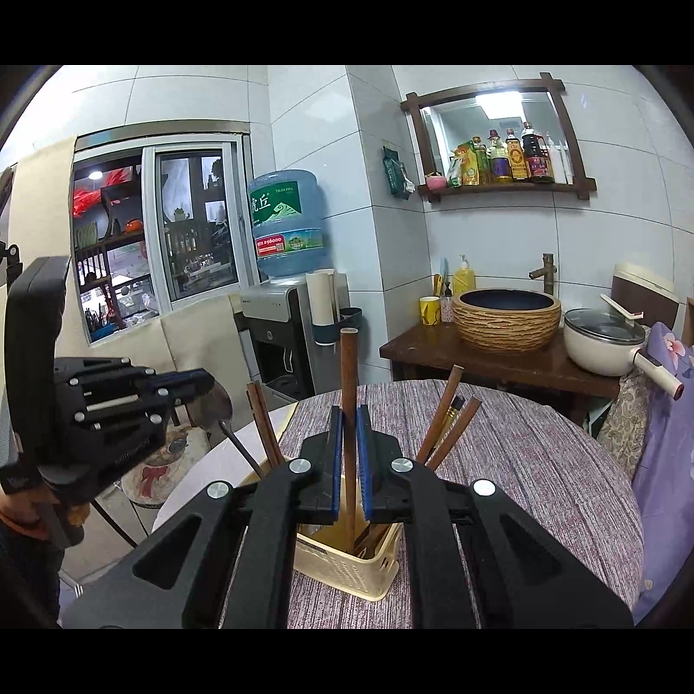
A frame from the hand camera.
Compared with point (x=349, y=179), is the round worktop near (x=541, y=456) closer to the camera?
yes
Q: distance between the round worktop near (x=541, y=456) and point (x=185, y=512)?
47.7 centimeters
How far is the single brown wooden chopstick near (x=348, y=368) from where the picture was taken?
11.6 centimeters
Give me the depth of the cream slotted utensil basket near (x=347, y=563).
14.5 centimeters
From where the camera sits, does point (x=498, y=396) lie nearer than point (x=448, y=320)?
yes
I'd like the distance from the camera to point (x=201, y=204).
86.3 centimeters
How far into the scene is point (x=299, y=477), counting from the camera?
7.3 centimeters
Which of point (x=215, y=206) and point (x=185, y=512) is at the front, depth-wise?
point (x=185, y=512)
